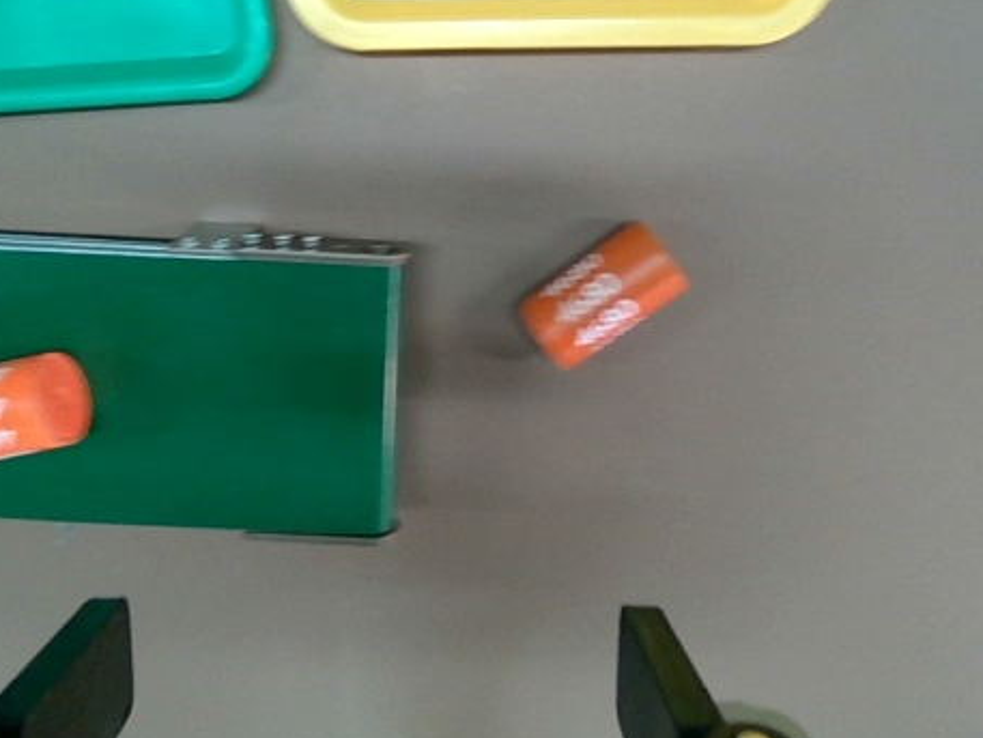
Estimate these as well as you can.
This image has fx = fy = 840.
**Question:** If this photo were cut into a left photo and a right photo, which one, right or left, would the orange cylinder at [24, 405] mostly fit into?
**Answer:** left

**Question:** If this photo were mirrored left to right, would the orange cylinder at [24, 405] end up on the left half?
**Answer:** no

